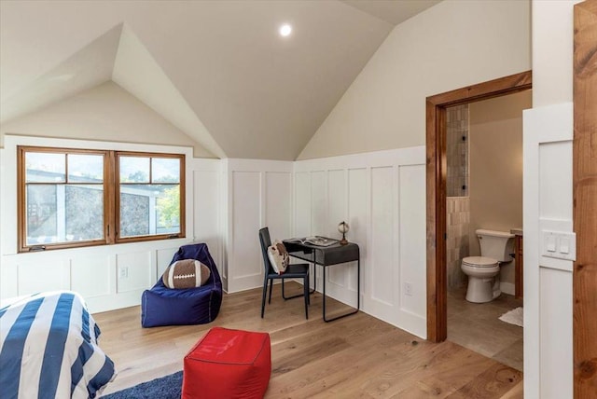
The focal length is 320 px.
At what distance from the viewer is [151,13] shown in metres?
2.31

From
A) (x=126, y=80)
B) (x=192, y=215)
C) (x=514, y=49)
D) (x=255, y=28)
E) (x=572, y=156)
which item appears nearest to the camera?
(x=572, y=156)

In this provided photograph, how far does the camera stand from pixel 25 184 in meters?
3.12

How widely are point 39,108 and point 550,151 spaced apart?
417 cm

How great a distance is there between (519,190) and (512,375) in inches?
94.3

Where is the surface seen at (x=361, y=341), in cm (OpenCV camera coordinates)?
(55, 125, 277)

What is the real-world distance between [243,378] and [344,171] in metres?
2.43

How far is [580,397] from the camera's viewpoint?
142 cm

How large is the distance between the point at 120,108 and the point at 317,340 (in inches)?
128

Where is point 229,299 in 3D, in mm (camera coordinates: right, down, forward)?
(-832, 1217, 3826)

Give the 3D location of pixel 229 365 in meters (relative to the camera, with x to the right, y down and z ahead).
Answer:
(-0.40, 0.98, 1.86)

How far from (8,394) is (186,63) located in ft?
8.18

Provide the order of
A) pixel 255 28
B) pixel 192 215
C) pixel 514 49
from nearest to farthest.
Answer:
pixel 514 49 → pixel 255 28 → pixel 192 215

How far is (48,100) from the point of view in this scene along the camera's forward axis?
301 cm

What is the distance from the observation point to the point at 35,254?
10.3 feet

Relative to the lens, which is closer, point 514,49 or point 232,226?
point 514,49

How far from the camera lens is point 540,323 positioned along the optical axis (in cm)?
158

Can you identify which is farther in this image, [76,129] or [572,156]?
[76,129]

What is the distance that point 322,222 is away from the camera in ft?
13.2

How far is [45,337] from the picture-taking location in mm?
1471

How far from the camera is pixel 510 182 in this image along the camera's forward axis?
3908mm

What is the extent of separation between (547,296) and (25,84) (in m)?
3.60

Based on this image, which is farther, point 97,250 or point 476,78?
point 97,250
